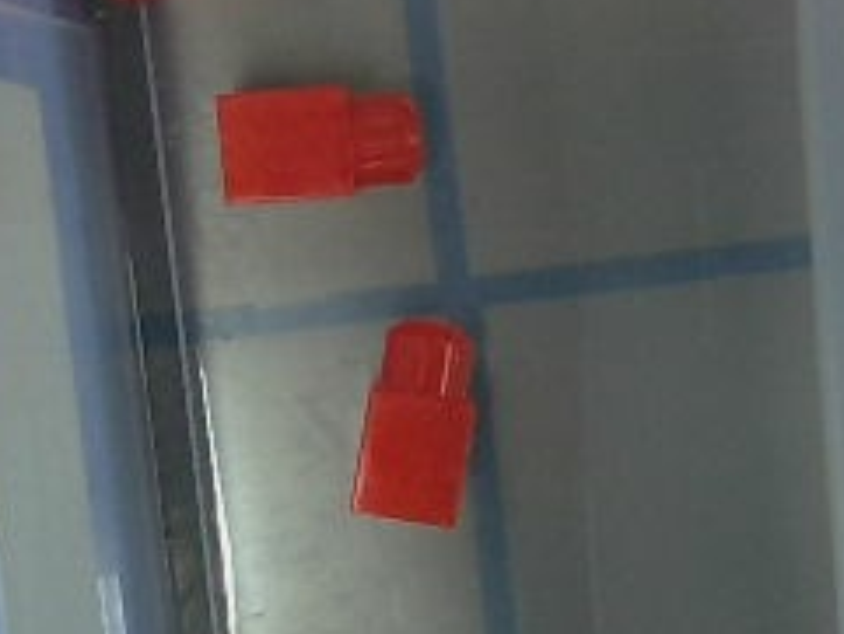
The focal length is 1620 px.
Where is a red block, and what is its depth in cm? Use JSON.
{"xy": [418, 429], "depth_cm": 46.8}
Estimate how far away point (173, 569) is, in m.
0.50
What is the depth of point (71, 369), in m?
0.42
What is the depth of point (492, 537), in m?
0.50
